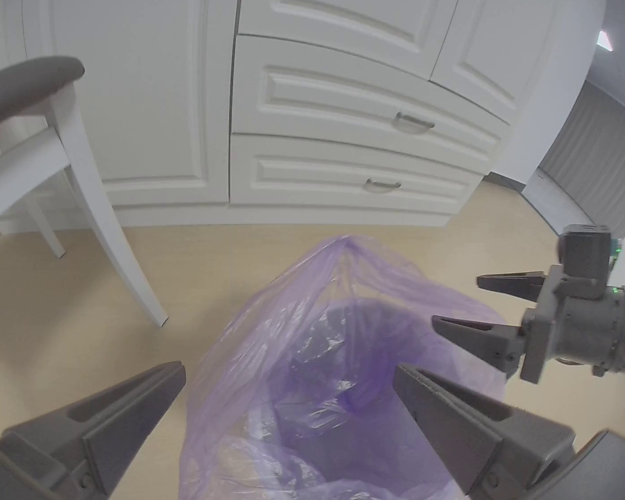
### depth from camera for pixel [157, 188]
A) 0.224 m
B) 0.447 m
B) 0.447 m

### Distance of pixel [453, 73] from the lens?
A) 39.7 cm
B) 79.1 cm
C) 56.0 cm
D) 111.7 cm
A) 39.7 cm

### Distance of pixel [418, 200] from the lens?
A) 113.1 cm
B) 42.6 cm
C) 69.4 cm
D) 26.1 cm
C) 69.4 cm

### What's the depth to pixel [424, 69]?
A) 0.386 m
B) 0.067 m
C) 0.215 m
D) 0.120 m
A) 0.386 m

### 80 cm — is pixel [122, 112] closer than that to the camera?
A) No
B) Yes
B) Yes

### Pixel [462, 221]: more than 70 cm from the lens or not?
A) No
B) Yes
B) Yes

